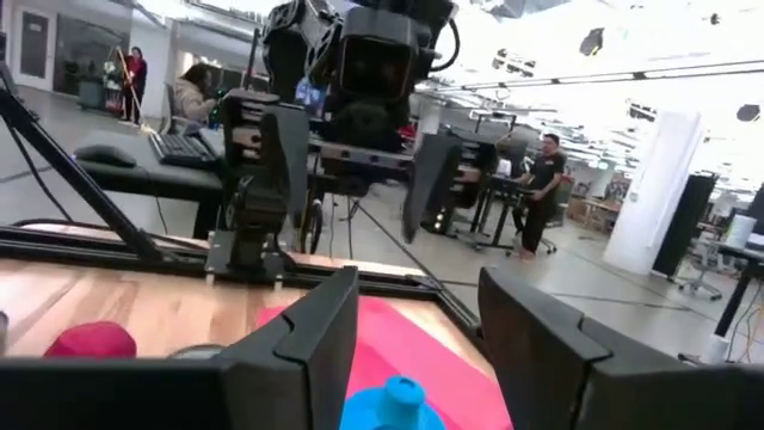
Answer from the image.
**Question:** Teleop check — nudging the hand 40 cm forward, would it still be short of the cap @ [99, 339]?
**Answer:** Nope.

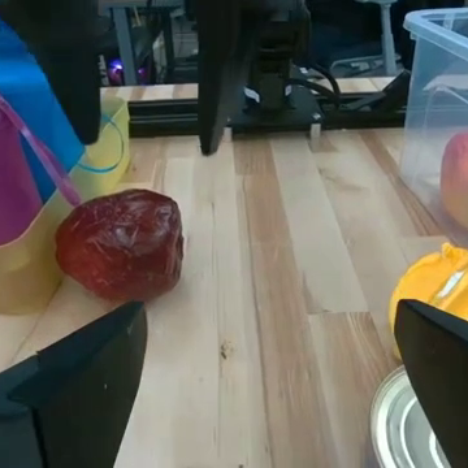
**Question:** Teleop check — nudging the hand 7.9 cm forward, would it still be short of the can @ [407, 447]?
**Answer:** Nope.

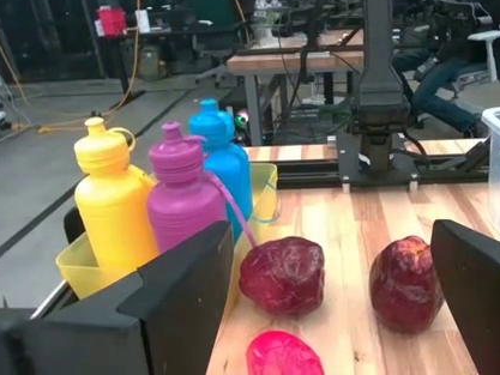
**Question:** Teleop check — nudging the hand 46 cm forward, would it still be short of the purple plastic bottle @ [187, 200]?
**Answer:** Nope.

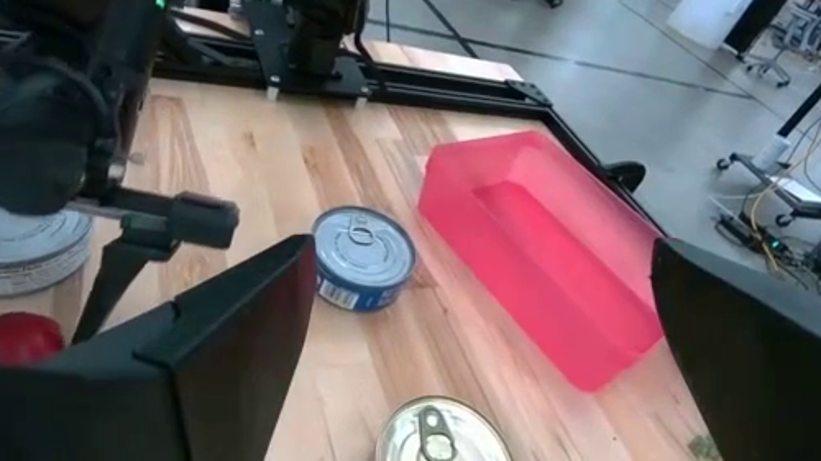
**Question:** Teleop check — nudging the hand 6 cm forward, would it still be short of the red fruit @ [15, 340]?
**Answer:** Yep.

